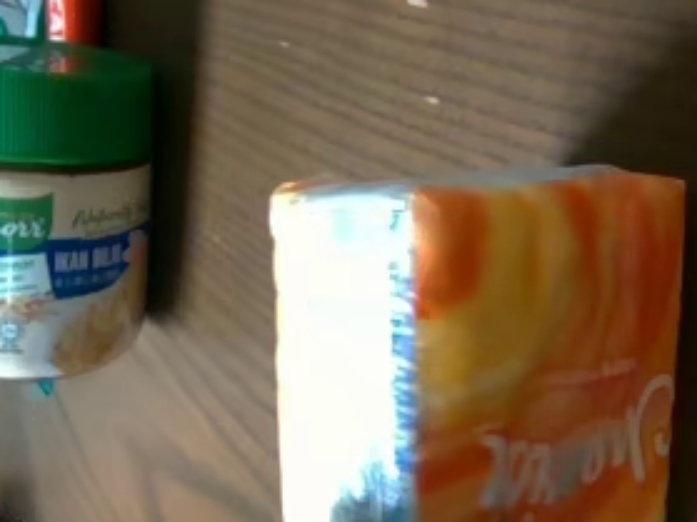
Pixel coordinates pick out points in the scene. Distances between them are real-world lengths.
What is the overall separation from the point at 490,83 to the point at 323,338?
6.4 centimetres

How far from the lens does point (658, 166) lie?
11.2 centimetres

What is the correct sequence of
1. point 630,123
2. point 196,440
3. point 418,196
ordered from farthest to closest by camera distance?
1. point 196,440
2. point 630,123
3. point 418,196

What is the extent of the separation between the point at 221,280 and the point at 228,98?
4.8 cm

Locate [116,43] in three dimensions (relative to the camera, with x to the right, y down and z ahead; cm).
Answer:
(-7.2, -6.7, 25.9)

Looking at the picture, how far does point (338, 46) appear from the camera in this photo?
0.168 meters

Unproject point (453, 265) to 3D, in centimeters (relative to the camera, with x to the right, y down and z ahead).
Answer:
(1.1, 0.1, 8.2)

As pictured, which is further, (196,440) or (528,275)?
(196,440)

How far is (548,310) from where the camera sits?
0.090 metres

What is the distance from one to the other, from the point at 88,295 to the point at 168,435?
0.062 meters

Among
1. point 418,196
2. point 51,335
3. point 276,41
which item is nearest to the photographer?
point 418,196

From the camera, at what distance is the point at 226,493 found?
0.229m

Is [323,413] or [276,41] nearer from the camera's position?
[323,413]

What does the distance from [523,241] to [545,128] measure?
0.046 meters

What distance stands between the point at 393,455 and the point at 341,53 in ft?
0.344

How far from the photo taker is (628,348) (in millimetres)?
100

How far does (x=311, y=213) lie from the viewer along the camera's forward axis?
9.1 cm

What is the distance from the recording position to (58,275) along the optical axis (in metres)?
0.211

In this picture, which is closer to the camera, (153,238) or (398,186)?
(398,186)

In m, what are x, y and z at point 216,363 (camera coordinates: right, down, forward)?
(-0.036, 0.029, 0.226)

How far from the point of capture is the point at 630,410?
0.333ft

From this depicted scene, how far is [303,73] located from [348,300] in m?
0.103

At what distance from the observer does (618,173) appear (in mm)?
101
